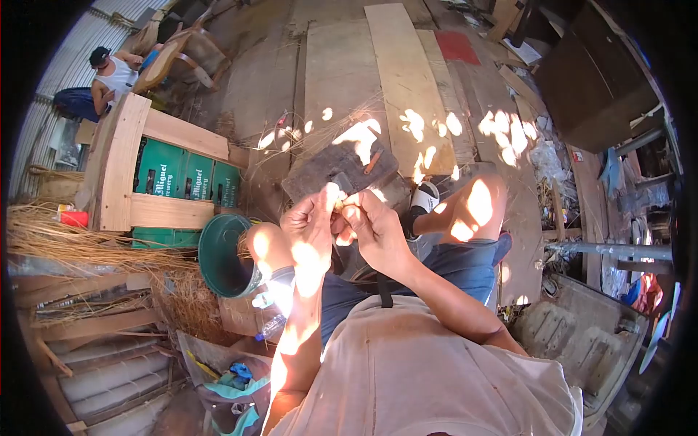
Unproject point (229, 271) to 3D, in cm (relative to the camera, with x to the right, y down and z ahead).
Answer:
(-51.0, 16.6, 84.4)

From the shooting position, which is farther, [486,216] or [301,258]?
[486,216]

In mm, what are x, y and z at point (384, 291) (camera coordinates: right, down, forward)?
(77, 131, 471)

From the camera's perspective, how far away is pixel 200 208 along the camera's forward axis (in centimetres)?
74.7

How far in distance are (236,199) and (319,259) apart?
102.7 centimetres

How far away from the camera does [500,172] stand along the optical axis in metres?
0.83

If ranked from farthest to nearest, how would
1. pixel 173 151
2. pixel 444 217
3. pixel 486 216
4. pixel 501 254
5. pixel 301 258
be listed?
pixel 501 254 > pixel 173 151 > pixel 444 217 > pixel 486 216 > pixel 301 258

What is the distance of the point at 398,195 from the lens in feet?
2.01

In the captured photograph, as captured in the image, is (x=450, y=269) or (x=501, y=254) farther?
(x=501, y=254)

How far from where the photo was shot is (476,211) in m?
0.42

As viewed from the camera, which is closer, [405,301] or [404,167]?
[405,301]

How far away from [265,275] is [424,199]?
25.31 inches

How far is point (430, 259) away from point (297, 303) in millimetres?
339

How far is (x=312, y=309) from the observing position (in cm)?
29.5

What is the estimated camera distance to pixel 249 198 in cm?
103.5

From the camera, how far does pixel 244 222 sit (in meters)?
0.70

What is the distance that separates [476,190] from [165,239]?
1.03 metres

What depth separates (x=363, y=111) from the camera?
0.91 metres

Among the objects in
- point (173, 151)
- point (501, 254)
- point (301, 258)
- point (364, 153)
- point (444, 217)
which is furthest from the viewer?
point (501, 254)

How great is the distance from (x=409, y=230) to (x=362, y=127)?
417mm

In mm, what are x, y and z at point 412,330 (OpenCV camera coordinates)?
(101, 158, 323)

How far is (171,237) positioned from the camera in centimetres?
68.9

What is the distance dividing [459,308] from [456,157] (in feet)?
2.45
